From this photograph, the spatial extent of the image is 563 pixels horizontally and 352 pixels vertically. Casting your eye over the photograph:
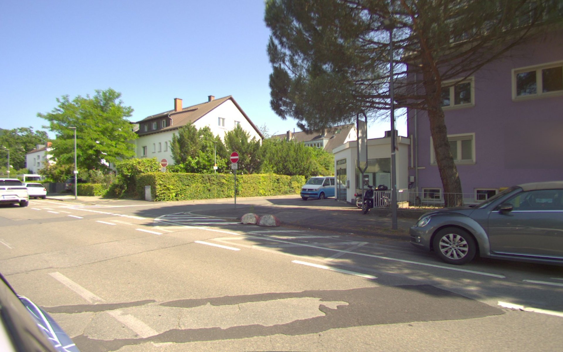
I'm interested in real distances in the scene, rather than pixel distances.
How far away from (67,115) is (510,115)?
34.4 m

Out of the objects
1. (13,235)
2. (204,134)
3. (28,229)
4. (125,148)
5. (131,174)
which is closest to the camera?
(13,235)

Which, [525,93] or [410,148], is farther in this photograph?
[410,148]

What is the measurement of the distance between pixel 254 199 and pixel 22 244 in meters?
19.8

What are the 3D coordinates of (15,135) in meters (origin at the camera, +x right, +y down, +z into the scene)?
(-65.80, -9.67, 73.46)

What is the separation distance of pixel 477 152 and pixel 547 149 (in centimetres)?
249

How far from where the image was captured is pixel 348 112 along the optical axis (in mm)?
10595

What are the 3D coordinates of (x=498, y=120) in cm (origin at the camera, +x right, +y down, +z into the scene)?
(1026, -244, 1353)

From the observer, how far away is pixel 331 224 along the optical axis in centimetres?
966

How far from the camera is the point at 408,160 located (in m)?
15.9

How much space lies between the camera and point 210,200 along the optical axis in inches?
920

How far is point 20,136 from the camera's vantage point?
74114 millimetres

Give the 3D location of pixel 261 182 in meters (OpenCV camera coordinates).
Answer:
(-1.48, 0.67, 27.58)

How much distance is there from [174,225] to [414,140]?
41.9 ft

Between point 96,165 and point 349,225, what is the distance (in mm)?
29090

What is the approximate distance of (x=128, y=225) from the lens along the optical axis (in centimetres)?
1041

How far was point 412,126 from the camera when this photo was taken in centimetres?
1581

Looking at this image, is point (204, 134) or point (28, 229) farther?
point (204, 134)

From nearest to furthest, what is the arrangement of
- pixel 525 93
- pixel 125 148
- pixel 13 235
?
pixel 13 235 → pixel 525 93 → pixel 125 148

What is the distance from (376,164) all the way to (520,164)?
30.2 feet

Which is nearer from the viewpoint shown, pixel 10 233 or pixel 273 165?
pixel 10 233

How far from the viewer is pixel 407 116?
15982mm

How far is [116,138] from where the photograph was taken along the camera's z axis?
35475mm
